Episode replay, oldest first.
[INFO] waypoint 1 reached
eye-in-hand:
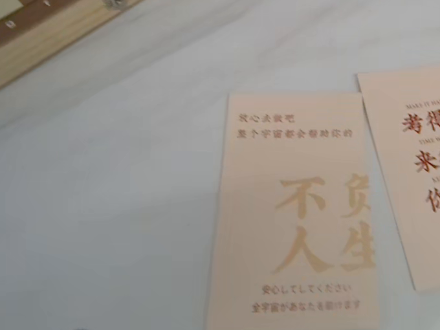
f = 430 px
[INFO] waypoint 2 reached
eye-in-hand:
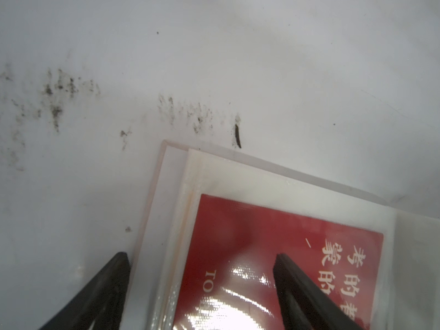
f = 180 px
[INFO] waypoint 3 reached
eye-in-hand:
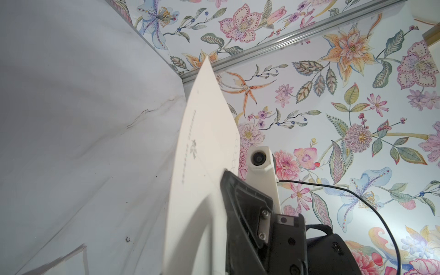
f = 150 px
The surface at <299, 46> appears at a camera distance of 0.671 metres.
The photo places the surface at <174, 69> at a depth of 0.690 metres.
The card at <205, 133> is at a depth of 0.098 metres.
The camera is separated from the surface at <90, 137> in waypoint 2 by 0.090 metres.
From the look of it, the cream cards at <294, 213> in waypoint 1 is 0.264 metres from the camera.
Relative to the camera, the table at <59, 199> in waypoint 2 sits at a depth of 0.086 metres.
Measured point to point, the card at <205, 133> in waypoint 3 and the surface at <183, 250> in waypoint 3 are 0.057 metres apart.
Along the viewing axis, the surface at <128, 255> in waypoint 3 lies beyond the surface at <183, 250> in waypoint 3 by 0.166 metres.
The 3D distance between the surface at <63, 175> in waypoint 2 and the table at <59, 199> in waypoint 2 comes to 0.011 metres.
